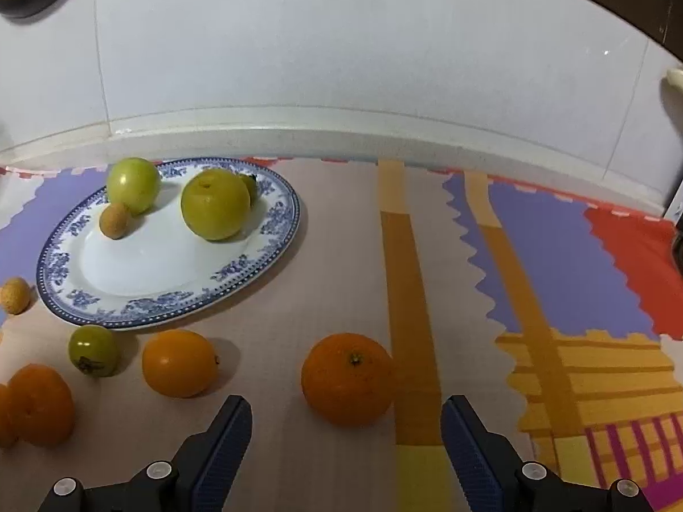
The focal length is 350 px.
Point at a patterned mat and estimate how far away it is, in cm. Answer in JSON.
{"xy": [541, 256], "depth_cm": 26.5}
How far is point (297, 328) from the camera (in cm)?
19.3
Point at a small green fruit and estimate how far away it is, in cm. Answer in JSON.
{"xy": [94, 351], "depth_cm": 14.4}
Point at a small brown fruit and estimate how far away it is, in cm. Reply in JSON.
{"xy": [115, 220], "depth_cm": 22.2}
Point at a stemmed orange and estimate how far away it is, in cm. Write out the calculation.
Position in the image: (348, 379)
Edge pixels: (300, 380), (395, 380)
Apparent span = 395 - 300 = 95 px
Physical span ~ 4.0 cm
Distance = focal length * physical span / apparent span = 350 * 4.0 / 95 = 14.7 cm
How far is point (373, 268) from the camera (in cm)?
23.3
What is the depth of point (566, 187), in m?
0.325
